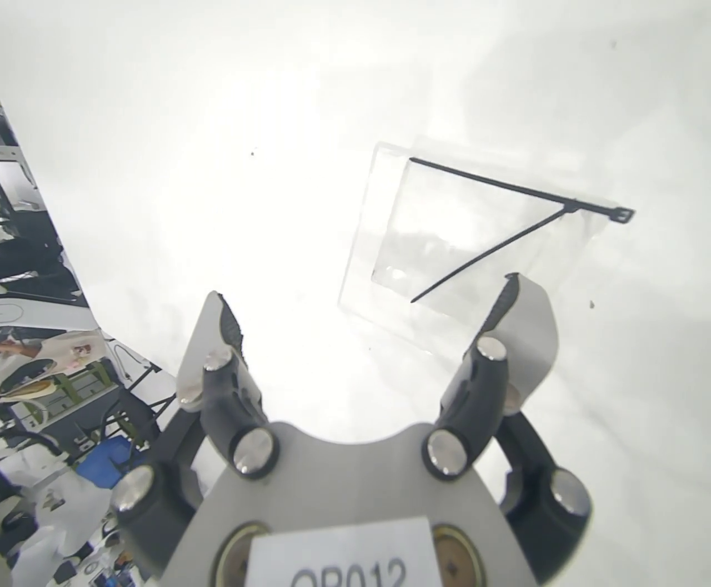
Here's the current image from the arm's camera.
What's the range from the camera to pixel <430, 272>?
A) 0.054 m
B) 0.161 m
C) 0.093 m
B) 0.161 m
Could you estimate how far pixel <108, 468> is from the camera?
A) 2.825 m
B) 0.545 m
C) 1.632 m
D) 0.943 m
C) 1.632 m
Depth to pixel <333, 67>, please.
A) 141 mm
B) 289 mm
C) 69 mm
A) 141 mm
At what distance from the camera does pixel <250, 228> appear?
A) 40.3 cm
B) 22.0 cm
B) 22.0 cm
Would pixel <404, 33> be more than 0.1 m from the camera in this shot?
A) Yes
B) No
A) Yes
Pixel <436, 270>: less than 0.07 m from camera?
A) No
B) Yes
A) No
